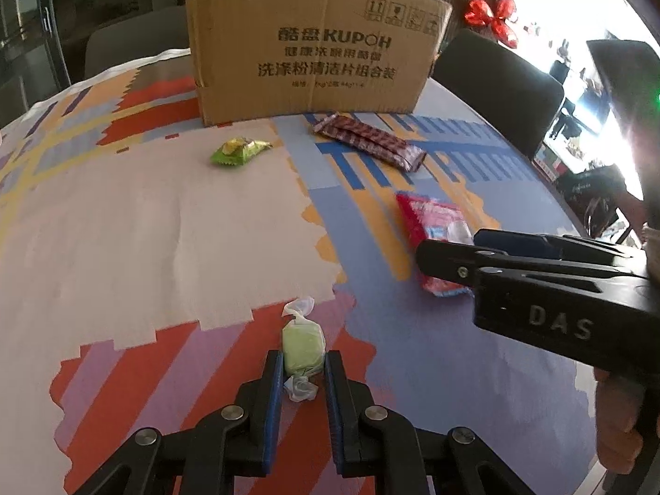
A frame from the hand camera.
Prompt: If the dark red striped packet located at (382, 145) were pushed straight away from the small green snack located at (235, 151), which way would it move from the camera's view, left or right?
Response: Right.

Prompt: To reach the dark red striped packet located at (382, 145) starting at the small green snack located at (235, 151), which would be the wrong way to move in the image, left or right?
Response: Left.

